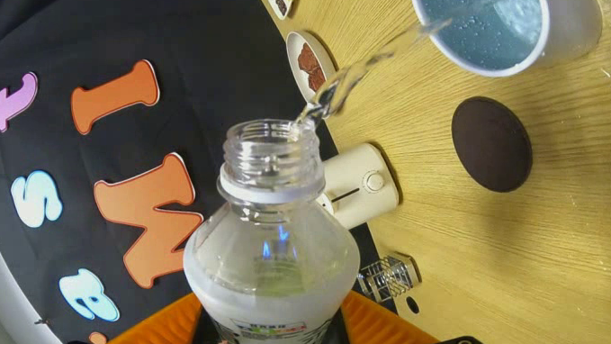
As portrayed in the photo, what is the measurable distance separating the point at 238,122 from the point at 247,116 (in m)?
0.027

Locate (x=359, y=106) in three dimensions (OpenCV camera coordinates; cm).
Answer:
(9.1, -12.2, 47.2)

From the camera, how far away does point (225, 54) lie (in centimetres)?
68.8

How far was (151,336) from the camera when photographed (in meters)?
0.084

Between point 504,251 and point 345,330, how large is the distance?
24.5 cm

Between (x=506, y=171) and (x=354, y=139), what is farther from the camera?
(x=354, y=139)

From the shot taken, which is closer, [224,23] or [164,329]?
[164,329]

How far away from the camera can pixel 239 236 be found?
0.284 feet

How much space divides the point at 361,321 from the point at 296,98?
2.180 ft

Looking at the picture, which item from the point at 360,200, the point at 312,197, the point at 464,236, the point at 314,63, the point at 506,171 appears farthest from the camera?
the point at 314,63

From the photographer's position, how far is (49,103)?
24.72 inches

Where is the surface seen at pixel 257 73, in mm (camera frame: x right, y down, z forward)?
(-116, -284, 698)

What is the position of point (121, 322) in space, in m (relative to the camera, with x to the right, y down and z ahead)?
(-0.542, 0.542, 0.660)

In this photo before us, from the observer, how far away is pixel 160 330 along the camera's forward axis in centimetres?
9.0

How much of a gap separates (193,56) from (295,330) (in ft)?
2.543

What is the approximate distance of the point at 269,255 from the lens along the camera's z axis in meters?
0.085

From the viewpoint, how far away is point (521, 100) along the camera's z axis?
0.184 meters

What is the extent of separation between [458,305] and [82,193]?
0.908 m

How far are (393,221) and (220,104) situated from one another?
0.503 metres

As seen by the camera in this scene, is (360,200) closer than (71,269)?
Yes

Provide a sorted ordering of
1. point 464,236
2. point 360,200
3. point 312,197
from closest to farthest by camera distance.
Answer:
point 312,197, point 464,236, point 360,200

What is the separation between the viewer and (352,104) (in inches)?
19.52

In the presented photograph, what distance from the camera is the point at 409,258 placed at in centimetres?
47.3
